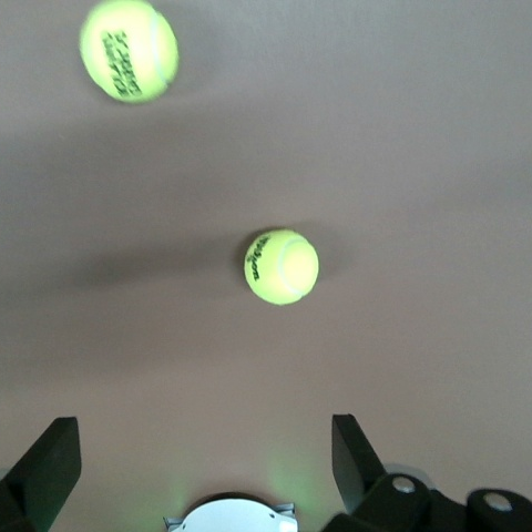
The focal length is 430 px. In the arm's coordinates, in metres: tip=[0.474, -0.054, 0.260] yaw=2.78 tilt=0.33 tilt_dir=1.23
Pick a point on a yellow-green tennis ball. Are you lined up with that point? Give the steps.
Yellow-green tennis ball: pixel (126, 43)
Where the gripper would land: (216, 207)
Gap right in the picture ~ -0.057 m
Gap up in the picture ~ 0.138 m
Picture right, in the arm's axes = (cos(yaw), sin(yaw)) = (cos(2.78), sin(2.78)) = (-0.935, 0.354)
Picture up, in the arm's axes = (-sin(yaw), cos(yaw)) = (-0.354, -0.935)
Move = gap right * picture right + gap up * picture up = -0.057 * (-0.935, 0.354) + 0.138 * (-0.354, -0.935) = (0.004, -0.149) m
Goal = tip + move = (0.474, -0.054) + (0.004, -0.149) = (0.478, -0.203) m
Distance to move = sqrt(0.004**2 + (-0.149)**2) = 0.149 m
Lined up (within 0.02 m)? 0.149 >= 0.02, so no
